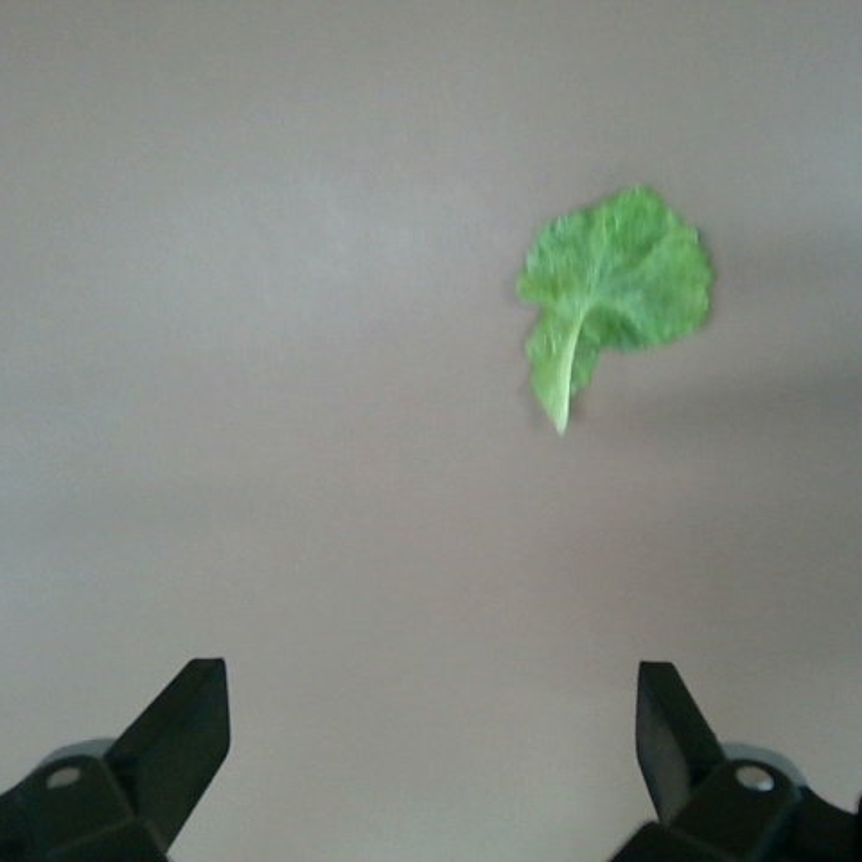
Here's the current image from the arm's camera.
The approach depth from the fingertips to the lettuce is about 333 mm.
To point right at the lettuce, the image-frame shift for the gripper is up.
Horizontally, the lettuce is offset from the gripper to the right.
